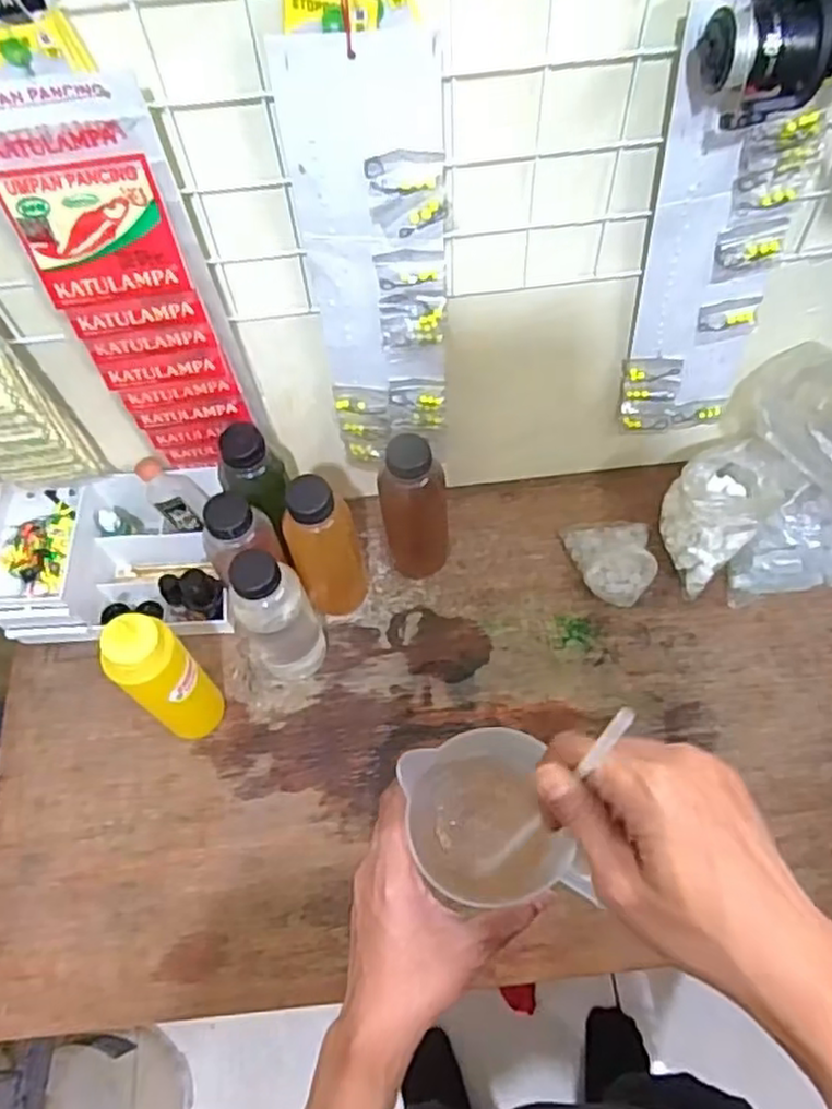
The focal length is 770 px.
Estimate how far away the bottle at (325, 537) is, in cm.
72.2
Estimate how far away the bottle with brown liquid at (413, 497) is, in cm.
74.9
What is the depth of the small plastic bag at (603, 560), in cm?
80.3
